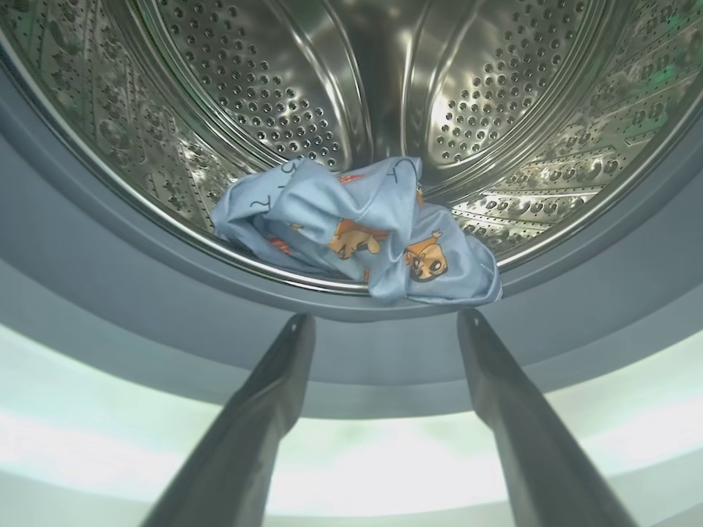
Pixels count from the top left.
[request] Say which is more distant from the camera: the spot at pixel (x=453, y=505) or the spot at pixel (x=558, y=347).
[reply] spot at pixel (x=453, y=505)
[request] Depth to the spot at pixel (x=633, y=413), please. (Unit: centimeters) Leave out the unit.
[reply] 14.6
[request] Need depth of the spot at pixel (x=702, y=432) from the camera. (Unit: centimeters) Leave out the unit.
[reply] 14.9
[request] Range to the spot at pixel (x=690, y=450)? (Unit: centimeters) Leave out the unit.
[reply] 15.5
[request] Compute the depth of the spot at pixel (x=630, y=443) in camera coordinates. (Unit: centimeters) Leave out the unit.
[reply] 15.9
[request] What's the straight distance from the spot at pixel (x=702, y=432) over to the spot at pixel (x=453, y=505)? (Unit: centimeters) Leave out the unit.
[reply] 13.1
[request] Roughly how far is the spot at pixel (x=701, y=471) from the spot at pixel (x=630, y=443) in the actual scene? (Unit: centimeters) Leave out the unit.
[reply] 4.2
